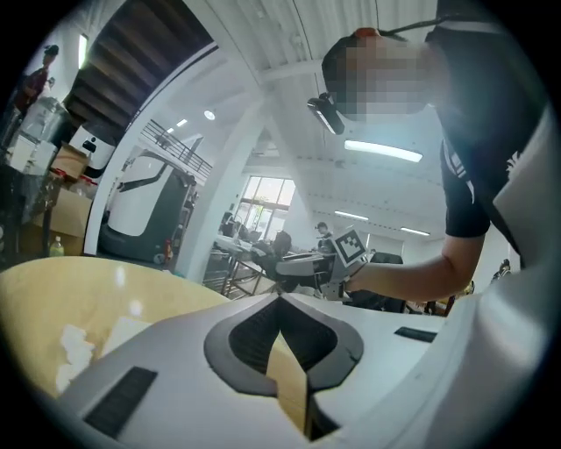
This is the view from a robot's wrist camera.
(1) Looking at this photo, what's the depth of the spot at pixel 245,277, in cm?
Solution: 124.2 centimeters
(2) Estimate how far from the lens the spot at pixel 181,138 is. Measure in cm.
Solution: 485.3 centimeters
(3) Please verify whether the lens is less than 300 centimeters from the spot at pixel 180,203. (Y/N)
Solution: Y
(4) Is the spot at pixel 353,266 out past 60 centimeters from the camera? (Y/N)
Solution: N
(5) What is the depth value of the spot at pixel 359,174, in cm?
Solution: 261.2 centimeters
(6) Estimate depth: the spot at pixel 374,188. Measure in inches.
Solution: 112.7 inches
